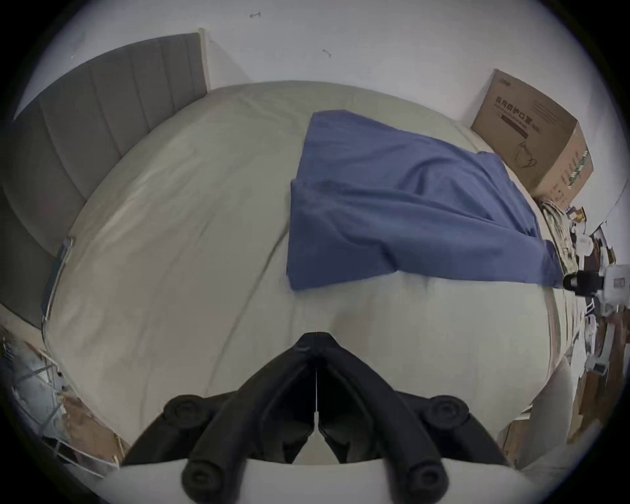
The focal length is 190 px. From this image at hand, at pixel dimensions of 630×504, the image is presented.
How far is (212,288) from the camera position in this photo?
145 mm

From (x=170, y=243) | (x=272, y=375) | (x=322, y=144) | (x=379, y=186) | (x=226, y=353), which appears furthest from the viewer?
(x=322, y=144)

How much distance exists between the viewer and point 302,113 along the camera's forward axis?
34.8cm

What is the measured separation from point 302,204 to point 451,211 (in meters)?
0.20

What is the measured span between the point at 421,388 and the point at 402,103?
92.2 centimetres

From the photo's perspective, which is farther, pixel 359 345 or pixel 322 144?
pixel 322 144

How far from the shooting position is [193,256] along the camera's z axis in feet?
0.52

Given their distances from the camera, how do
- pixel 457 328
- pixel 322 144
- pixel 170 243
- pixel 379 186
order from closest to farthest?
pixel 457 328
pixel 170 243
pixel 379 186
pixel 322 144

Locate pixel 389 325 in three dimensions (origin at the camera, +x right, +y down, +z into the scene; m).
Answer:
(0.063, 0.061, 0.143)

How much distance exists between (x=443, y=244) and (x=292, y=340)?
0.19 metres

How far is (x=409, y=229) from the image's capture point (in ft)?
0.62

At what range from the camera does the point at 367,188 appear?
8.50 inches

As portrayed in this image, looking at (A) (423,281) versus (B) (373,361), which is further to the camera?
(A) (423,281)

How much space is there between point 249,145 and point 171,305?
0.26 metres

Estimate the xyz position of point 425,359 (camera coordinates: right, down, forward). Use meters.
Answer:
(0.097, 0.093, 0.129)

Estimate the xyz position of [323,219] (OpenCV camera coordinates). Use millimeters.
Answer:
(8, -34, 187)

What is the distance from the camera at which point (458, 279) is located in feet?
0.56

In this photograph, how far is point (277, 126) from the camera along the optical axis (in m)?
0.30

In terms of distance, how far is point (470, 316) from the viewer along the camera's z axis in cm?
14.9

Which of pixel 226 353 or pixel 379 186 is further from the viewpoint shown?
pixel 379 186

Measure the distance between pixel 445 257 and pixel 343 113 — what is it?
15.69 inches

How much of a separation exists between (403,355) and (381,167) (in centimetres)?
24.6

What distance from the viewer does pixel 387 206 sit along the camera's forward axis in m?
0.20
